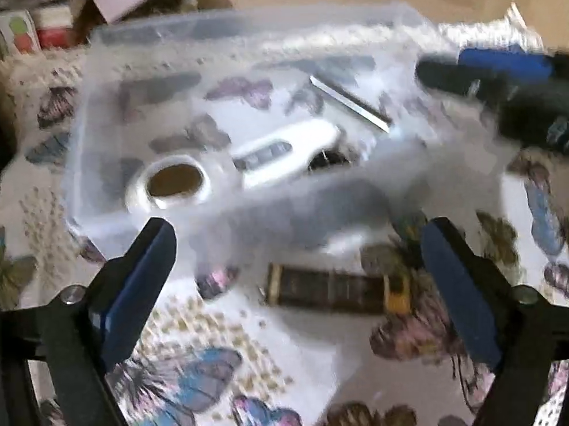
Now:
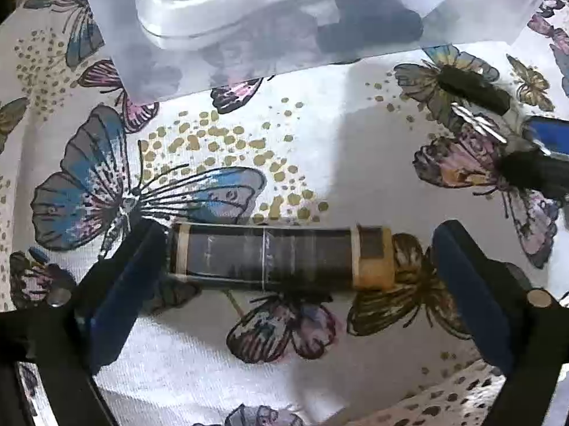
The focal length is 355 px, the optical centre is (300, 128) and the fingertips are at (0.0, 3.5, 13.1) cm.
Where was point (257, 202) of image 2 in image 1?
[235, 377]
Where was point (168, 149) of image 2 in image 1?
[161, 329]
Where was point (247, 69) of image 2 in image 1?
[227, 258]
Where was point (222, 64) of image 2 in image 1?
[205, 253]
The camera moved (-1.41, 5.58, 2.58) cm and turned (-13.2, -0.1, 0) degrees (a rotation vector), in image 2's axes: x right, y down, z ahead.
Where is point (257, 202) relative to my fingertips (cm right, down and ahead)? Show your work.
Match in image 1: (235, 377)
Lens distortion: too large to triangulate
Depth by eye ≈ 13.3 cm
Right of the camera = (x - centre x) * depth / focal length = (257 - 300) * 13.3 / 355 = -1.6 cm
Down from the camera = (y - centre y) * depth / focal length = (202 - 128) * 13.3 / 355 = 2.8 cm
From the fingertips = (right, down, depth) - fingertips = (-1.6, 2.8, 13.3) - (0.0, 3.5, 13.1) = (-1.6, -0.7, 0.2) cm
Between the fingers? yes
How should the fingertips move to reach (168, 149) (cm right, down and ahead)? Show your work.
Match in image 1: (161, 329)
Lens distortion: too large to triangulate
Depth by eye ≈ 14.0 cm
Right of the camera ≈ -5.5 cm
Down from the camera ≈ 0.9 cm
From the fingertips = (right, down, depth) - fingertips = (-5.5, 0.9, 14.0) - (0.0, 3.5, 13.1) = (-5.5, -2.6, 0.9) cm
Between the fingers? no
